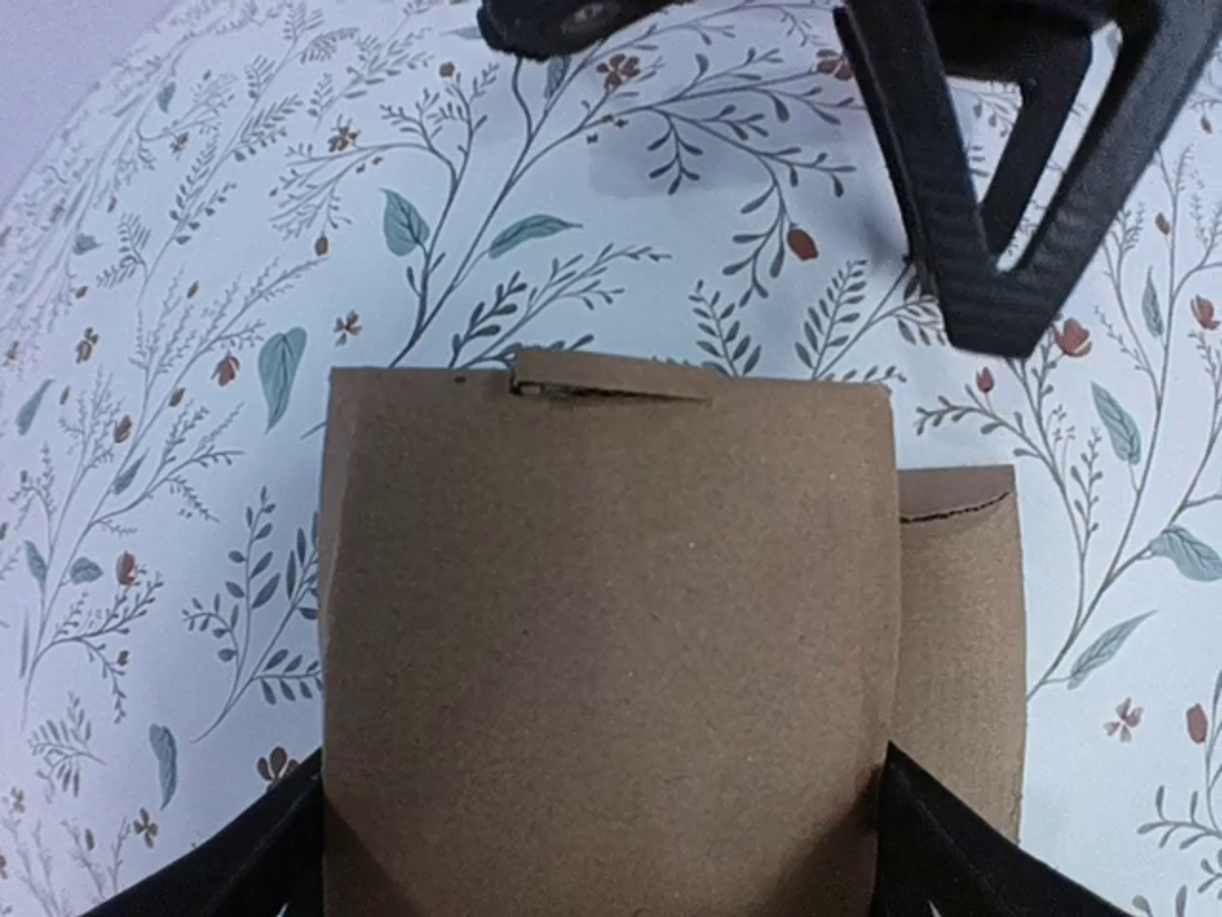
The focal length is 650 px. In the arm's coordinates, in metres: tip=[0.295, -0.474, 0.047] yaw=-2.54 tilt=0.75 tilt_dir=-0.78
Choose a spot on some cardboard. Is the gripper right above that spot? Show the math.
Cardboard: at (613, 673)
Going straight down, the gripper lands at: (608, 784)
Gap right in the image ≈ 0.005 m
Gap up in the image ≈ 0.020 m
Image right, in the arm's axes = (cos(yaw), sin(yaw)) = (cos(-2.54), sin(-2.54)) = (-0.824, -0.566)
Image up, in the arm's axes = (-sin(yaw), cos(yaw)) = (0.566, -0.824)
Move = gap right * image right + gap up * image up = 0.005 * (-0.824, -0.566) + 0.020 * (0.566, -0.824) = (0.007, -0.019) m
New position = tip + move = (0.295, -0.474) + (0.007, -0.019) = (0.302, -0.493) m
Distance to move = sqrt(0.007^2 + (-0.019)^2) = 0.02025 m
Lined up (within 0.02 m)? 0.02025 >= 0.02, so no
